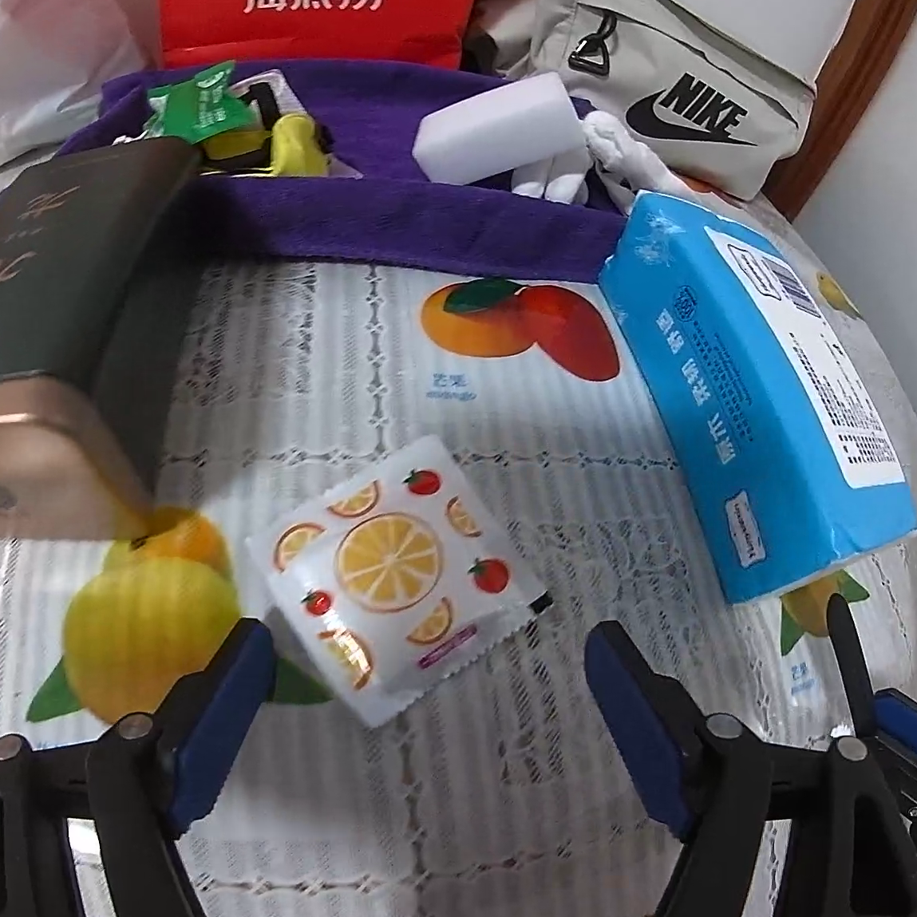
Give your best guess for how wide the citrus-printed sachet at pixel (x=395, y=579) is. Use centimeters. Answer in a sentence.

The span of the citrus-printed sachet at pixel (x=395, y=579) from edge to edge is 7 cm.

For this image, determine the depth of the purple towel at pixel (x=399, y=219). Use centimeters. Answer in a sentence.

The camera's distance to the purple towel at pixel (x=399, y=219) comes out to 17 cm.

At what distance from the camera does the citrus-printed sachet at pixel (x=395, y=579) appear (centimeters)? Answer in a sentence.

Relative to the camera, the citrus-printed sachet at pixel (x=395, y=579) sits at a depth of 13 cm.

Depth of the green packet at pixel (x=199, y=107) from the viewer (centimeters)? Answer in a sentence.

The camera sees the green packet at pixel (x=199, y=107) at a depth of 15 cm.

